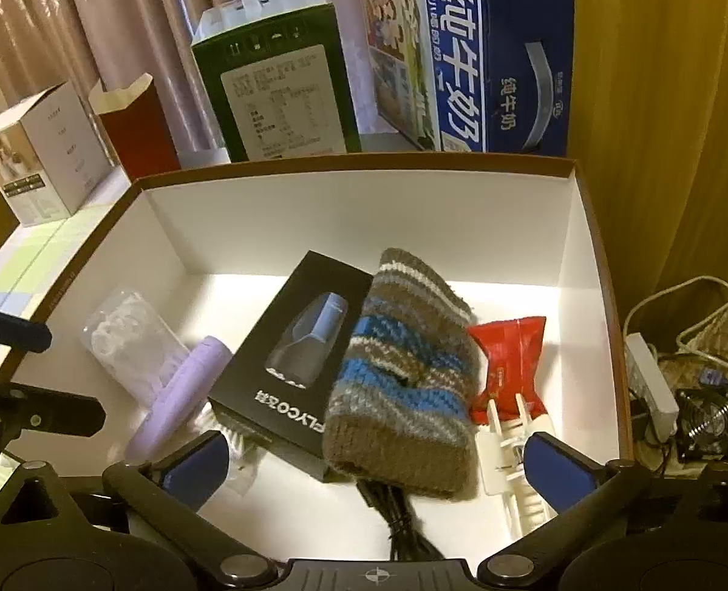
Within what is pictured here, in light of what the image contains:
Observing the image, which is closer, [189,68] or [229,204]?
[229,204]

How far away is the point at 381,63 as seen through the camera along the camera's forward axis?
503 millimetres

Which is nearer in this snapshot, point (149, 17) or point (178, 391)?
point (178, 391)

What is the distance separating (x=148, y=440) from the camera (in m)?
0.273

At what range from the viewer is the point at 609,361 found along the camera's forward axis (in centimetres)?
17.2

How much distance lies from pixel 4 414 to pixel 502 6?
1.238 ft

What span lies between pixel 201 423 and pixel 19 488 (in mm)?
243

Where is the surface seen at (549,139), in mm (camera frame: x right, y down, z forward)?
(162, -140, 364)

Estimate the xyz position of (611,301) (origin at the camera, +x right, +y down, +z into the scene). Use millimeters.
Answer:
(114, 1, 189)

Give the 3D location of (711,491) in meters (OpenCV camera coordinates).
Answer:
(0.067, 0.036, 0.062)

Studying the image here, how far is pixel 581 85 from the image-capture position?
1.484 ft

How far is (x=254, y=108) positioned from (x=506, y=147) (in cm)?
22.3

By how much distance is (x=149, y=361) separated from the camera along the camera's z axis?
0.305 meters

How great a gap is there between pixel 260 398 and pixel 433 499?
0.116 m

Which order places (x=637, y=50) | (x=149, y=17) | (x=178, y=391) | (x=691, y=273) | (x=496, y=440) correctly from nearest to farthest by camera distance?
(x=496, y=440) < (x=178, y=391) < (x=637, y=50) < (x=691, y=273) < (x=149, y=17)

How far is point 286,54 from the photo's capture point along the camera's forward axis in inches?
13.78

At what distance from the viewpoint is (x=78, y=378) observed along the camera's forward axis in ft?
0.932

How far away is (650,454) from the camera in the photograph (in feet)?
1.680

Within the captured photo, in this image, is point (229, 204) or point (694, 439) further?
point (694, 439)

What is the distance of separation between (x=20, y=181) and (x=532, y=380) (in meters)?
0.716

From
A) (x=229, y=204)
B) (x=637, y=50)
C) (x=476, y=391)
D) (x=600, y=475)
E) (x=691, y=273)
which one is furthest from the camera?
(x=691, y=273)

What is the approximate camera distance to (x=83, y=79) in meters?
1.277

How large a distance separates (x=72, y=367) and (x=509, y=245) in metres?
0.329
